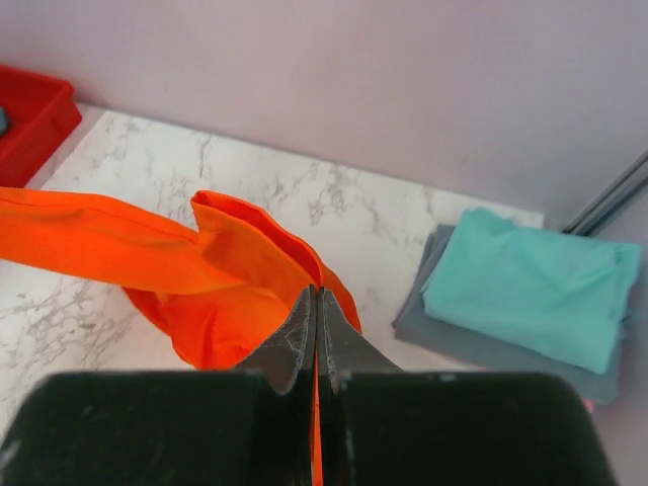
- What is the distance between the camera and the folded teal shirt at (527, 284)? Use a full sentence.
- The folded teal shirt at (527, 284) appears at a camera distance of 46.9 centimetres.
- Is pixel (157, 343) nearer to the camera than pixel (476, 56), or the other way round? Use a full sentence.
- Comparing how far pixel (476, 56) and pixel (157, 343) are from the camera, the nearer is pixel (476, 56).
- Depth reading at pixel (305, 359)? Use a full sentence.
- Pixel (305, 359) lies at roughly 8.5 centimetres from the camera.
- Find out if pixel (433, 99) is farther than 40 centimetres from the camera
(Y/N)
- Y
- Is pixel (418, 318) farther from the camera than pixel (46, 181)? (Y/N)
- N
- Checking: how far is pixel (439, 442) from my camera right now? Use a full sentence.
- Pixel (439, 442) appears at a camera distance of 3.1 centimetres.
